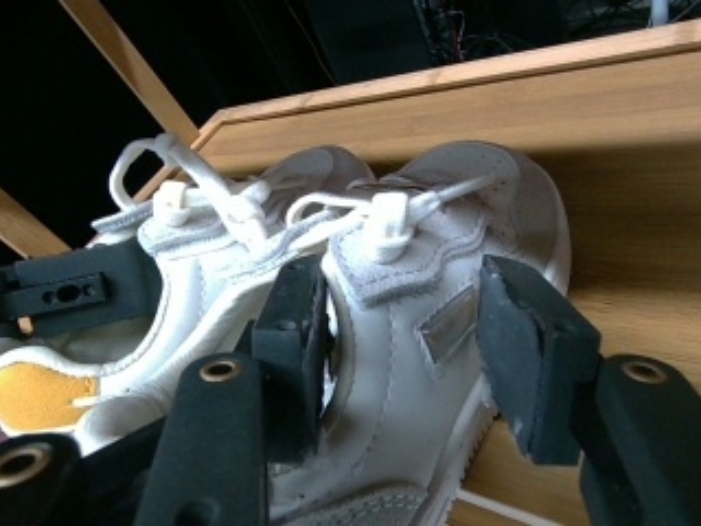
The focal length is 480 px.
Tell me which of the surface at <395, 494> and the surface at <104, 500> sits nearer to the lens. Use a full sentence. Of the surface at <395, 494> and the surface at <104, 500>, the lower depth value goes to the surface at <104, 500>.
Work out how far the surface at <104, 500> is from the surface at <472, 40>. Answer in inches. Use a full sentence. The actual distance between the surface at <104, 500> and the surface at <472, 40> is close to 76.2 inches.
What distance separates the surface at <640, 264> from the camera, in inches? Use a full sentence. Looking through the camera, the surface at <640, 264> is about 5.7 inches away.
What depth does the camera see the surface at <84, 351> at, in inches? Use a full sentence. The distance between the lens and the surface at <84, 351> is 5.5 inches.
